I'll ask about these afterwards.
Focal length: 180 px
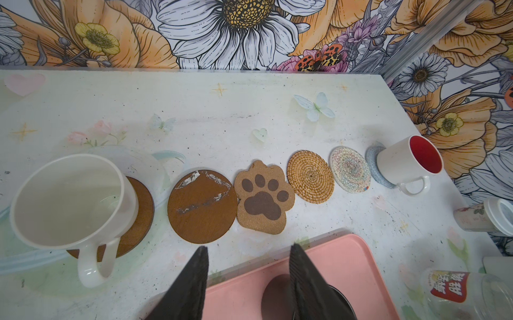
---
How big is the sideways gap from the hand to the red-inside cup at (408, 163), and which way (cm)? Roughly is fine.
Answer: Right by 32 cm
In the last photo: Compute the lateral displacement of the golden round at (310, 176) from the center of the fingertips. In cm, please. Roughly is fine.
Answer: Right by 13 cm
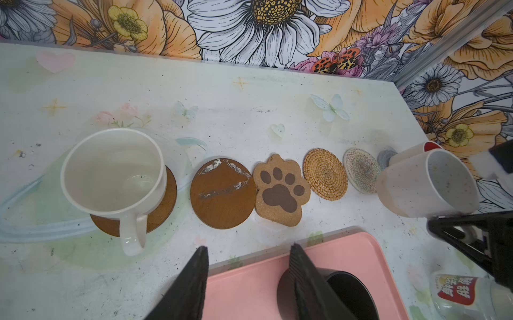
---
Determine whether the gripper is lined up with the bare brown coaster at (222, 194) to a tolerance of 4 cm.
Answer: No
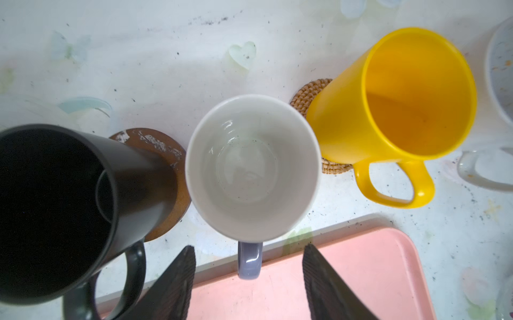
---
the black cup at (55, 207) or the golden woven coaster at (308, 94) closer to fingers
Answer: The black cup
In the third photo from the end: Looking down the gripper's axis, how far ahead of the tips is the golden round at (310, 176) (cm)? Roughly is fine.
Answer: 25 cm
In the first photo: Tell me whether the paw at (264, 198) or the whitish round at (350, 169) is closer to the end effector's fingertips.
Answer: The paw
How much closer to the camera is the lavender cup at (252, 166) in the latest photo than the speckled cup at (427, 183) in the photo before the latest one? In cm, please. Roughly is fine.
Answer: 5 cm
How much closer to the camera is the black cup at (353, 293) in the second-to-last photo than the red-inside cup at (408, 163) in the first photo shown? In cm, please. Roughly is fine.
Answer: 14 cm
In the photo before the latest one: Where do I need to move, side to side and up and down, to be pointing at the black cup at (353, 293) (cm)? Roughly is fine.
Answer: Right by 13 cm and down by 15 cm
